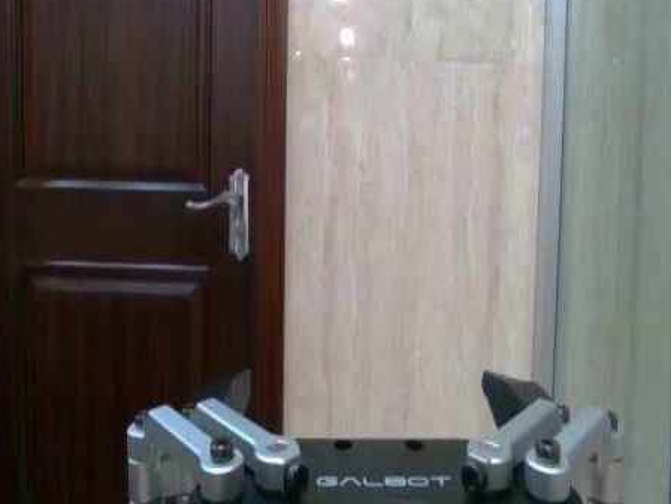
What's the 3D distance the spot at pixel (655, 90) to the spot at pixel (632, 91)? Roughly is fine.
About 6 centimetres.
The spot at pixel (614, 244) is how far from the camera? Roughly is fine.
About 74 centimetres.
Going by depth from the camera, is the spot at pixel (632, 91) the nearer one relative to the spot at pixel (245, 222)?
Yes.
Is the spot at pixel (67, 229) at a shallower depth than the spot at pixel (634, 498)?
No.
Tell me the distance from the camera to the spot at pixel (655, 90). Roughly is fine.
About 65 centimetres.
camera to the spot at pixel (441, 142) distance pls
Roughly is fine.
About 97 centimetres.
